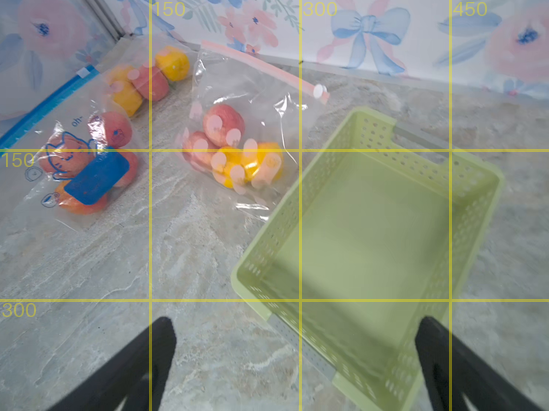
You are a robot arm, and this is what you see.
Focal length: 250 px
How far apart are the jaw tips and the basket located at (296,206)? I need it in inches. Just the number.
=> 10.3
